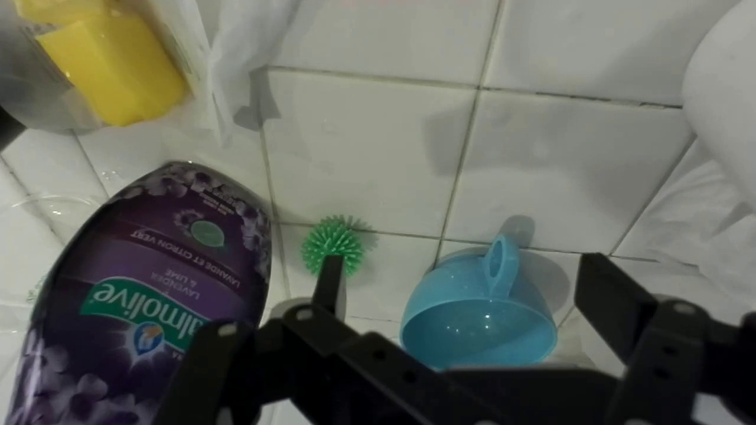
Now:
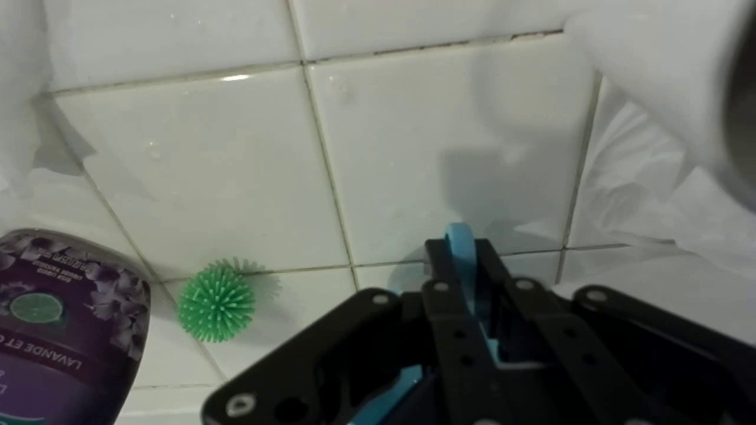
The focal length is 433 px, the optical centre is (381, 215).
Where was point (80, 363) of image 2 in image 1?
[239, 283]
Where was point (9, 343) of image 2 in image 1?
[195, 260]
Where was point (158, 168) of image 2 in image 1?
[325, 138]
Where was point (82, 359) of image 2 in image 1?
[240, 280]
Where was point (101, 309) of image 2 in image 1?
[247, 241]
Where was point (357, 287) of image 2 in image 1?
[437, 254]
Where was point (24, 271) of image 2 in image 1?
[194, 200]
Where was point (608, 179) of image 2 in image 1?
[665, 214]
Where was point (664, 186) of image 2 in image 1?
[708, 229]
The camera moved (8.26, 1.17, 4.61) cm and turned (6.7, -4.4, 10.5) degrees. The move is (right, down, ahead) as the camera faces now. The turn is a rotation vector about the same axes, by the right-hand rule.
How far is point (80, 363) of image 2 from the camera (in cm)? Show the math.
In image 1: (239, 283)
Lens distortion: small
Without the rotation = (239, 283) rotated by (-6.7, 4.4, -10.5) degrees = (291, 356)
Parallax in x = 291 - 80 = 211 px
Pixels from centre = 291 - 381 = -90 px
Depth = (focal length × move right - pixels from centre × move ahead) / parallax = (433 × 8.26 - (-90) × 4.61) / 211 = (3576.58 - (-414.9)) / 211 = 3991.48 / 211 = 18.9 cm
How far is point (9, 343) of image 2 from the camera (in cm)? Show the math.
In image 1: (195, 260)
Lens distortion: small
Without the rotation = (195, 260) rotated by (-6.7, 4.4, -10.5) degrees = (245, 340)
Parallax in x = 245 - 9 = 236 px
Pixels from centre = 245 - 381 = -136 px
Depth = (focal length × move right - pixels from centre × move ahead) / parallax = (433 × 8.26 - (-136) × 4.61) / 236 = (3576.58 - (-626.96)) / 236 = 4203.54 / 236 = 17.8 cm
